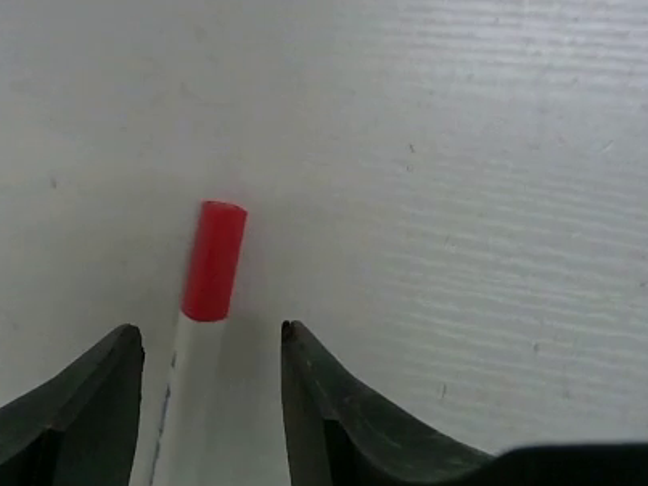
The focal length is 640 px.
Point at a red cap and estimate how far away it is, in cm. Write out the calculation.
Position in the image: (221, 224)
Edge pixels: (202, 320), (225, 203)
Size in the image = √((225 - 202)² + (320 - 203)²) = 119 px
Actual size ≈ 3.2 cm
Distance from the camera = focal length · actual size / size in the image = 640 · 3.2 / 119 = 17.2 cm
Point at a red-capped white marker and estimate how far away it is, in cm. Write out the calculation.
Position in the image: (177, 454)
Edge pixels: (163, 405), (206, 413)
Size in the image = √((206 - 163)² + (413 - 405)²) = 44 px
Actual size ≈ 1.2 cm
Distance from the camera = focal length · actual size / size in the image = 640 · 1.2 / 44 = 17.5 cm
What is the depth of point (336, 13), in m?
0.157
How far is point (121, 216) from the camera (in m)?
0.175
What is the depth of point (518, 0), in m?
0.149
